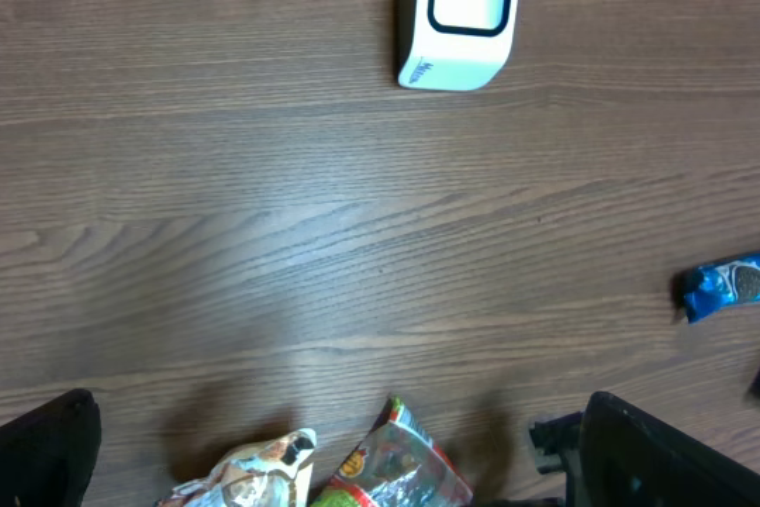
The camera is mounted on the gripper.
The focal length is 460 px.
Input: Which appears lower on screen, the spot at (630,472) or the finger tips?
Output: the spot at (630,472)
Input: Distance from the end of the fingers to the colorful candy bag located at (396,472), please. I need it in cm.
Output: approximately 35.6 centimeters
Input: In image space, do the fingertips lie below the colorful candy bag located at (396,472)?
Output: no
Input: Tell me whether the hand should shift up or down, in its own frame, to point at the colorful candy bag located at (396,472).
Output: down
